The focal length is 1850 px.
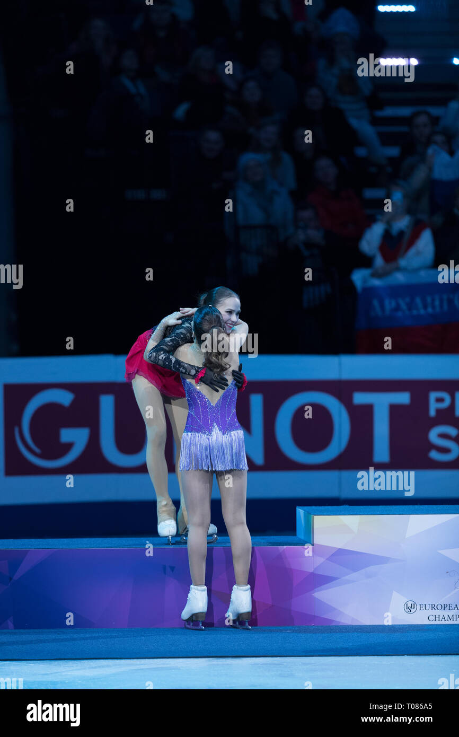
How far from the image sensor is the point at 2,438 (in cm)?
1411

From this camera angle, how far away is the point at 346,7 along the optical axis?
18203 mm

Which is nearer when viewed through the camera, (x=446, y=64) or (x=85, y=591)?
(x=85, y=591)

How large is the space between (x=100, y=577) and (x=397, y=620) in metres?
1.53

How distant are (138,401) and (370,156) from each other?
7.99 meters

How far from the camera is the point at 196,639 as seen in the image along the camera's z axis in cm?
825

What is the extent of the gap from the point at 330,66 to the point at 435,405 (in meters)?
4.39

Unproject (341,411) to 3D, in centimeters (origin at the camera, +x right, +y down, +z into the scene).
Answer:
(88, 34, 1451)

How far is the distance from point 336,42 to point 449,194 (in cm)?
205

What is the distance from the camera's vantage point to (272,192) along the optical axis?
16.3 metres

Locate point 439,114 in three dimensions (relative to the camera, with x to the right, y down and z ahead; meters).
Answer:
(2.05, -2.49, 18.12)

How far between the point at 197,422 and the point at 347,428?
18.7 feet

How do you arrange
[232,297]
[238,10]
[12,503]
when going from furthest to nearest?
[238,10], [12,503], [232,297]

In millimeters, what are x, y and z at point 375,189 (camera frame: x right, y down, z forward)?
(1395, -1709, 17672)

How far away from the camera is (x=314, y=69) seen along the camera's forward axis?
57.9 ft

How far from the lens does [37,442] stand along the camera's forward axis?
1422 cm

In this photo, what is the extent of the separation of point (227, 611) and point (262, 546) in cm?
53

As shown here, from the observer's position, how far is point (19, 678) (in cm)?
689

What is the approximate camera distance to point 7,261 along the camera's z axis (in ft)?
51.4

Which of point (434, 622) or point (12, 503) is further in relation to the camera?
point (12, 503)

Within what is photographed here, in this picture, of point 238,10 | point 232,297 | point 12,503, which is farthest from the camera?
point 238,10

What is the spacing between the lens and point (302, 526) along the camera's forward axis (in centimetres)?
1012

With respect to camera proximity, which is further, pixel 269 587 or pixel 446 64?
pixel 446 64
